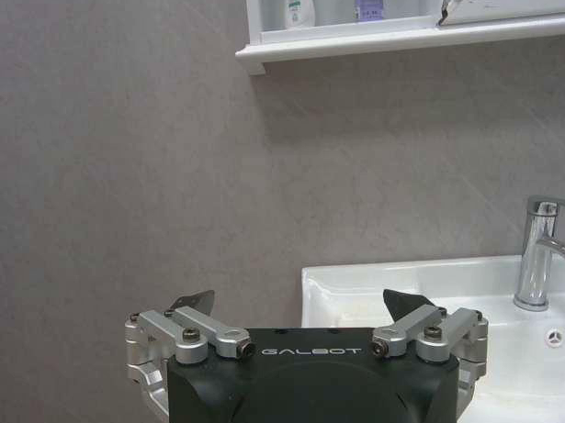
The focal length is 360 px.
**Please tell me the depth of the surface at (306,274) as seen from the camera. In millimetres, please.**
686 millimetres

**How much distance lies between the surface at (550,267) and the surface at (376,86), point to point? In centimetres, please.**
42.5 centimetres

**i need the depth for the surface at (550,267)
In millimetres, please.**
600 millimetres

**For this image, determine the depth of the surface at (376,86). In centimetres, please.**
63.8 centimetres

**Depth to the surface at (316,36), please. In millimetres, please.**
532 millimetres

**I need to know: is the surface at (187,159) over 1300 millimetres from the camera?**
No

